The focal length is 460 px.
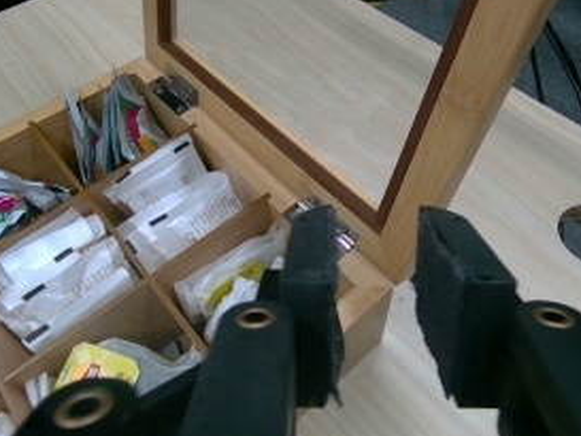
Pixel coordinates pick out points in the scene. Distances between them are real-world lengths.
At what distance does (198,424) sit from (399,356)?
0.232 m

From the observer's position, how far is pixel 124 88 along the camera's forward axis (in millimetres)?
304

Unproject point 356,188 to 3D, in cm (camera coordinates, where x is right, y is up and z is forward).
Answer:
(3.2, 1.4, 21.7)

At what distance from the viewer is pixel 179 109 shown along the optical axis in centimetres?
28.9

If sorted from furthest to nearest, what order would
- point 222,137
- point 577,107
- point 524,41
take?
point 577,107 → point 222,137 → point 524,41

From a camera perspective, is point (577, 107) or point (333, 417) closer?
point (333, 417)

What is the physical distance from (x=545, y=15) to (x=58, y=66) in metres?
0.426

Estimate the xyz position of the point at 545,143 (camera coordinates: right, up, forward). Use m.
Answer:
(0.200, 0.058, 0.342)

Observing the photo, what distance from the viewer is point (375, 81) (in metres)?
0.187

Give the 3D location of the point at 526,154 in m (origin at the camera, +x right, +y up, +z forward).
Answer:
(0.181, 0.049, 0.337)

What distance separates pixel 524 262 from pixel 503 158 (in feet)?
0.295

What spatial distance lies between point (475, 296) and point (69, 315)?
19.3cm

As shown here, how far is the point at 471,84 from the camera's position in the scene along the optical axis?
145mm

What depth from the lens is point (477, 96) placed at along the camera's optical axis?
14.5cm

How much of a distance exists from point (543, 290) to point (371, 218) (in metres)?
0.147

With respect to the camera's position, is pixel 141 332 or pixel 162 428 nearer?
pixel 162 428

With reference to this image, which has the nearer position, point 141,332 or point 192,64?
point 141,332

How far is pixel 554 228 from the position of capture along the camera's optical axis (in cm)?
30.0

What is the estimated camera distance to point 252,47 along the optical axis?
238mm

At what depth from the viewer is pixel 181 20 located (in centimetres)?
27.8

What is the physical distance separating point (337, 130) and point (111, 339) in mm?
141

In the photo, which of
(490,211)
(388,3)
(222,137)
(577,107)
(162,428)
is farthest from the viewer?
(577,107)

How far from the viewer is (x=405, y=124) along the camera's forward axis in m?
0.181
